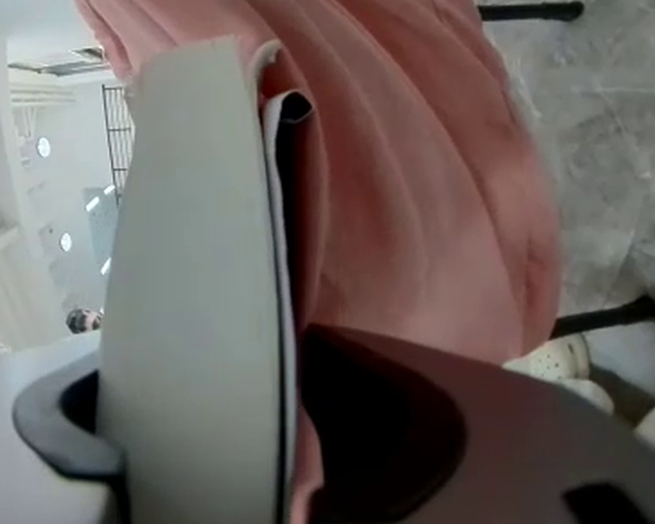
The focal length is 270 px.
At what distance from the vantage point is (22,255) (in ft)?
4.876

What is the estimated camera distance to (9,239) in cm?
129.8

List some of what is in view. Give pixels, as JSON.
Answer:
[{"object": "book", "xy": [196, 331]}]

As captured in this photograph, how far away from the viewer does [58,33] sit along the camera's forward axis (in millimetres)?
983

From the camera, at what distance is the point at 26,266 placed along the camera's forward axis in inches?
60.90

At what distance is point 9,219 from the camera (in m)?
1.306
